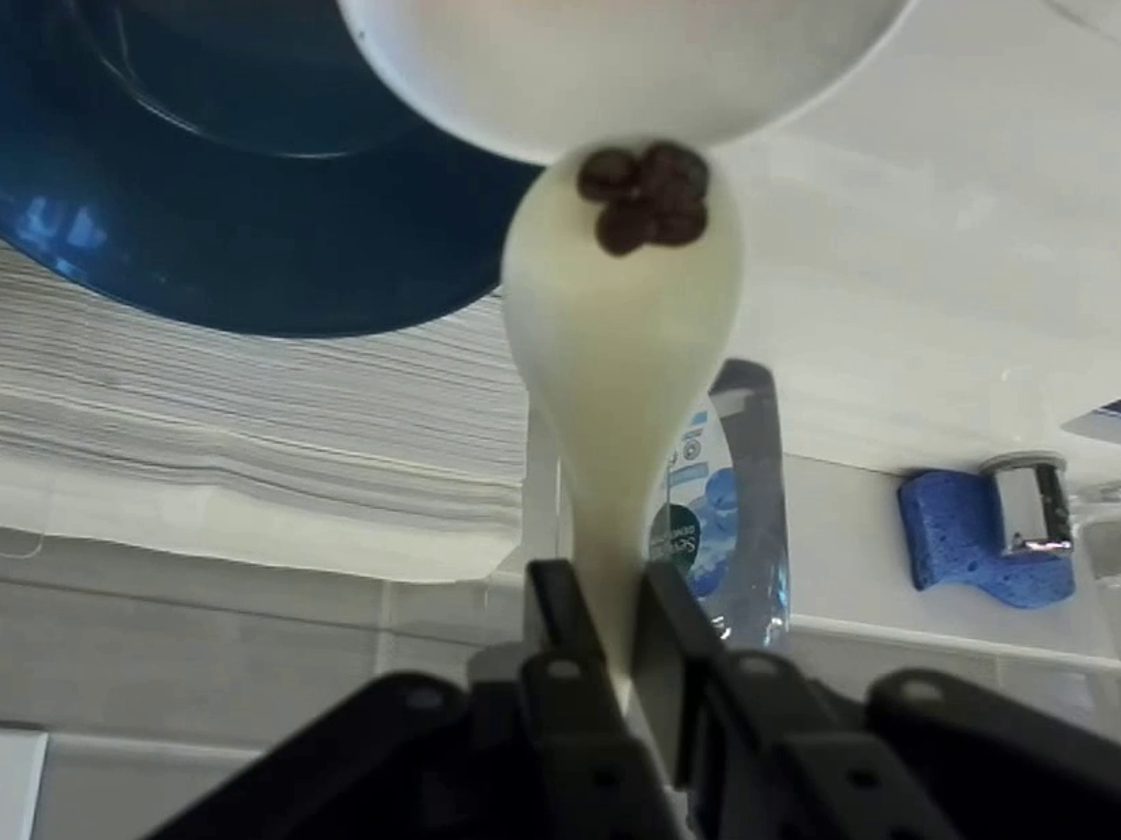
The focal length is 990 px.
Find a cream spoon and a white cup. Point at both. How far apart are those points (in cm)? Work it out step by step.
Cream spoon: pixel (620, 341), depth ~ 15.9 cm
White cup: pixel (615, 95), depth ~ 18.7 cm
Difference across the image ~ 5.1 cm
Depth difference = 18.7 - 15.9 = 2.8 cm
Distance = sqrt(difference across the image**2 + depth difference**2) = sqrt(5.1**2 + 2.8**2) = 5.8 cm
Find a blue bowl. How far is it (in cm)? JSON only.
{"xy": [208, 258], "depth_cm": 34.6}
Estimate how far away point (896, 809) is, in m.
0.09
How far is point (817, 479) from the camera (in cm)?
59.9
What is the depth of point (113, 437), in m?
0.37
